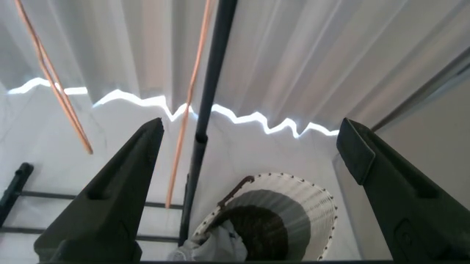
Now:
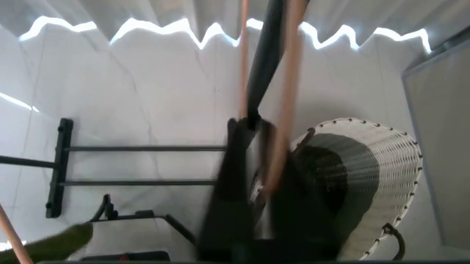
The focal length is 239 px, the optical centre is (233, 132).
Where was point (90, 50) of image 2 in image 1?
[73, 109]
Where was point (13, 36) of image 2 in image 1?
[4, 89]
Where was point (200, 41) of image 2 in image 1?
[172, 114]
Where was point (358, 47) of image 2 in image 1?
[298, 136]
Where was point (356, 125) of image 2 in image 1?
[287, 180]
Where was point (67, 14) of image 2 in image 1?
[64, 79]
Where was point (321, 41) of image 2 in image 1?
[270, 127]
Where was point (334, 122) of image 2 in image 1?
[269, 175]
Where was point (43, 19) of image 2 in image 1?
[38, 80]
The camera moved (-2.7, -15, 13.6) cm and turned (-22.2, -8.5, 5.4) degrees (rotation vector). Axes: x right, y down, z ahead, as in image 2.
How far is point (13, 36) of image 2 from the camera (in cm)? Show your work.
In image 1: (4, 89)
Lens distortion: too large to triangulate
Depth by eye ≈ 107.8 cm
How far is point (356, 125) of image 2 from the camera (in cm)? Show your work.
In image 1: (287, 180)
Lens distortion: small
Corrected for the turn = (287, 180) rotated by (22.2, 8.5, -5.4) degrees = (326, 79)
Parallax in y = 79 − 125 = -46 px
Pixels from centre = 79 − 132 = -53 px
Depth = (focal length × move down − pixels from centre × move ahead) ÷ parallax = (239 × (-15) − (-53) × 13.6) ÷ (-46) = (-3585 − (-720.8)) ÷ (-46) = -2864.2 ÷ (-46) = 62.3 cm
